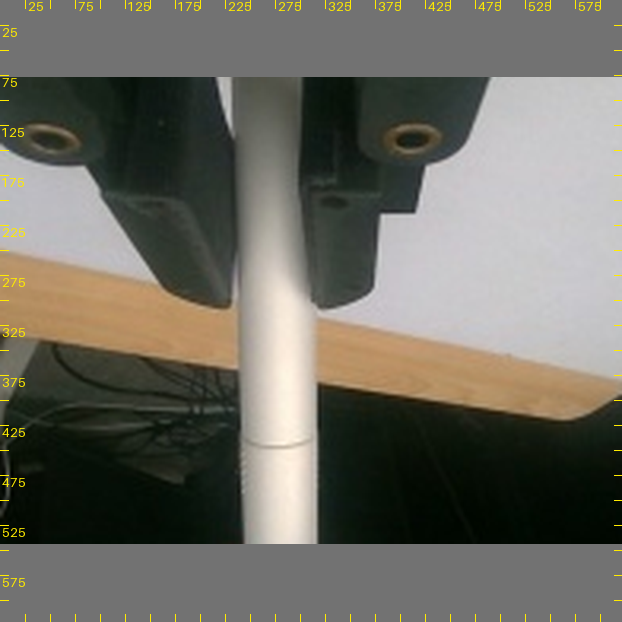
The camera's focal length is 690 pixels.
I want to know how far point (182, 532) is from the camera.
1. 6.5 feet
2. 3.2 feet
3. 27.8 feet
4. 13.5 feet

1

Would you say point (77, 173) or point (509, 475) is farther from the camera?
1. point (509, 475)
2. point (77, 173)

1

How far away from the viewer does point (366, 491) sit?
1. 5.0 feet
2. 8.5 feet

1

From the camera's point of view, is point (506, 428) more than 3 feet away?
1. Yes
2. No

1

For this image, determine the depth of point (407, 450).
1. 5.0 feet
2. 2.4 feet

1

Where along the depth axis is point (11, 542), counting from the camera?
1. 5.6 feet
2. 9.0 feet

1

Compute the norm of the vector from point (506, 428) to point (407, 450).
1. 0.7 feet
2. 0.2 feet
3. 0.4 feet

1

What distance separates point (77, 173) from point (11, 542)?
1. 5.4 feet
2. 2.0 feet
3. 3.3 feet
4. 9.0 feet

1

